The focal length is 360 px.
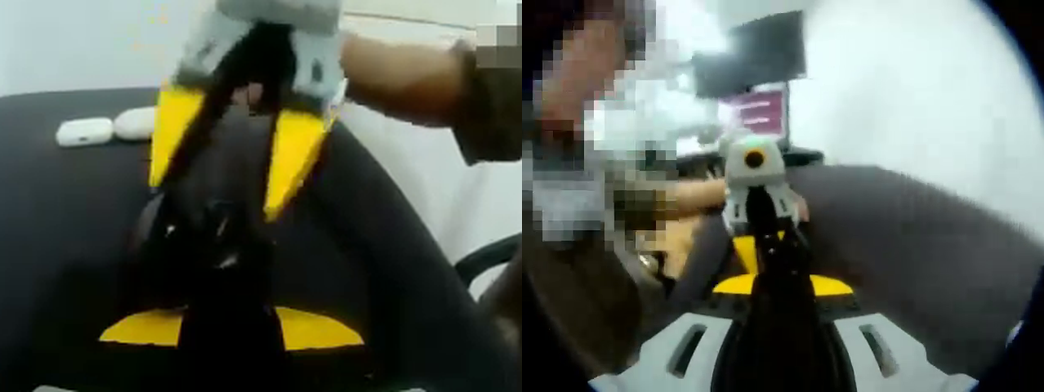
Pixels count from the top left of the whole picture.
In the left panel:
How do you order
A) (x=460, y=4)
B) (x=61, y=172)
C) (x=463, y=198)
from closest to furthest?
1. (x=61, y=172)
2. (x=460, y=4)
3. (x=463, y=198)

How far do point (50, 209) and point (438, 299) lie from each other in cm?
21.8

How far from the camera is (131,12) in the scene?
1.961 ft

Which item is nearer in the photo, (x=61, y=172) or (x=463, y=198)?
(x=61, y=172)

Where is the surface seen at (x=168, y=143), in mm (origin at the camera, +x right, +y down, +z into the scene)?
(-40, -22, 149)

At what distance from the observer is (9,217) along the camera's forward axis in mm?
181

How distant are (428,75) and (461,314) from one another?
0.766 ft

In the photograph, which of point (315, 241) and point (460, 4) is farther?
point (460, 4)

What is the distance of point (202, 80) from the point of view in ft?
0.559

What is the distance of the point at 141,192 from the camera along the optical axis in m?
0.225

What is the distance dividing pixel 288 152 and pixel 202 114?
0.046 meters

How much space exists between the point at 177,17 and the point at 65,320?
627 mm

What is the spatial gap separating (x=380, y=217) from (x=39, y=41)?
76.1 cm

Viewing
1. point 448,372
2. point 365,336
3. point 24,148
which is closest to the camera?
point 448,372

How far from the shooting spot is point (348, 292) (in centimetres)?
14.7

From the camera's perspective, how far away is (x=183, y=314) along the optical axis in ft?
0.317

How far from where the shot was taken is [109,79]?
0.660 metres

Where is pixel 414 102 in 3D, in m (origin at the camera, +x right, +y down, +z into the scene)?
(0.142, -0.081, 0.299)

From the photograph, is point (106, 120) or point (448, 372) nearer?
point (448, 372)

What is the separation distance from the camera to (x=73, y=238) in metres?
0.171

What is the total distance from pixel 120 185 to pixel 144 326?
0.530 feet

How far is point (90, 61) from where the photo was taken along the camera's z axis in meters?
0.642

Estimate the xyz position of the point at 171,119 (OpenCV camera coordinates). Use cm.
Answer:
(-4.0, -3.4, 15.5)
